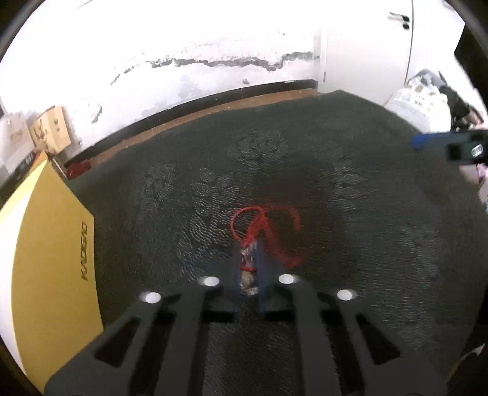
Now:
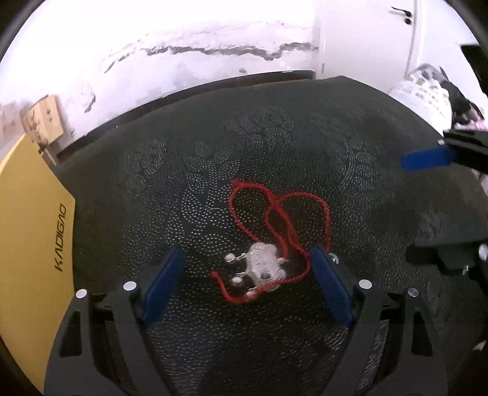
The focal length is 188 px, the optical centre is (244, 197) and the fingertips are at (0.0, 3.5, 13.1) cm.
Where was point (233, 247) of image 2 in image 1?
[233, 261]
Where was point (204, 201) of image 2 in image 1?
[208, 223]
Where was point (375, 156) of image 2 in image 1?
[363, 176]
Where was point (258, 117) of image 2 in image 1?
[257, 142]
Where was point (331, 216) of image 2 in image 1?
[316, 237]
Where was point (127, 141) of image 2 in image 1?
[138, 164]
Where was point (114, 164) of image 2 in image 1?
[128, 186]
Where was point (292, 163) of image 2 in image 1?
[285, 188]
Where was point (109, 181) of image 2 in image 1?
[123, 202]
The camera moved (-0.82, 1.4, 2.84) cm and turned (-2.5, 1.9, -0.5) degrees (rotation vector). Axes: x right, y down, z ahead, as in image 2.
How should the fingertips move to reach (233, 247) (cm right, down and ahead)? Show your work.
Same point in image 1: (233, 261)
Lens distortion: small
Without the rotation = (233, 261) rotated by (2.5, -1.9, 0.5) degrees = (226, 252)
Disparity in x = 226 - 233 = -7 px, too small to triangulate
Estimated depth: about 12.6 cm
Right of the camera = (x - centre x) * depth / focal length = (233 - 244) * 12.6 / 188 = -0.7 cm
Down from the camera = (y - centre y) * depth / focal length = (247 - 197) * 12.6 / 188 = 3.4 cm
From the fingertips = (right, down, depth) - fingertips = (-0.7, 3.4, 12.6) - (0.0, 3.5, 13.1) = (-0.7, -0.1, -0.5) cm
Would the fingertips close on that exact spot? yes
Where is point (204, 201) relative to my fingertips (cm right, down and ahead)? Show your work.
Same point in image 1: (208, 223)
Lens distortion: too large to triangulate
Estimated depth: about 15.1 cm
Right of the camera = (x - centre x) * depth / focal length = (204 - 244) * 15.1 / 188 = -3.2 cm
Down from the camera = (y - centre y) * depth / focal length = (201 - 197) * 15.1 / 188 = 0.3 cm
From the fingertips = (right, down, depth) - fingertips = (-3.2, 0.3, 15.1) - (0.0, 3.5, 13.1) = (-3.2, -3.2, 2.0) cm
Would the fingertips close on that exact spot? no
